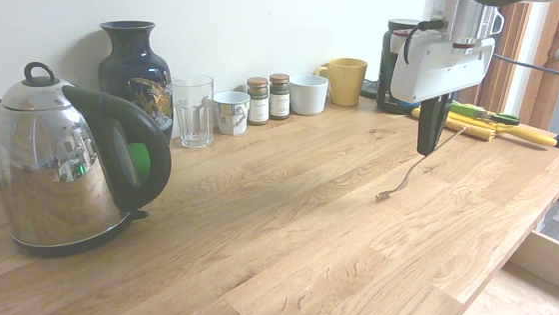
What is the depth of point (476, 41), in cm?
53.1
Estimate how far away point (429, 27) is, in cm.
47.1
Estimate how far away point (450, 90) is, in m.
0.553
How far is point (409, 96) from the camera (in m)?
0.480
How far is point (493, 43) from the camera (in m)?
0.559
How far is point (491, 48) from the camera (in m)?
0.567
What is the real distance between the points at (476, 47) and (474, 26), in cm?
7.2
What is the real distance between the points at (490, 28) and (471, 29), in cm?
4.2
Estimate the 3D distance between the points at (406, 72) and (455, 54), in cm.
9.2
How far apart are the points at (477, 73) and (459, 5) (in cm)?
14.1
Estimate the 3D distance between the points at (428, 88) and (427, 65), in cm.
3.4
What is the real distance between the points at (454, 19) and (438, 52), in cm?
4.3
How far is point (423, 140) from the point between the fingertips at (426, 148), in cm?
1.9
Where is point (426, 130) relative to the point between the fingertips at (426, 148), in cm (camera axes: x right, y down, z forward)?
-0.7, -2.7, -2.4
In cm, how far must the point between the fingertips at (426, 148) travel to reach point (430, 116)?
6.1
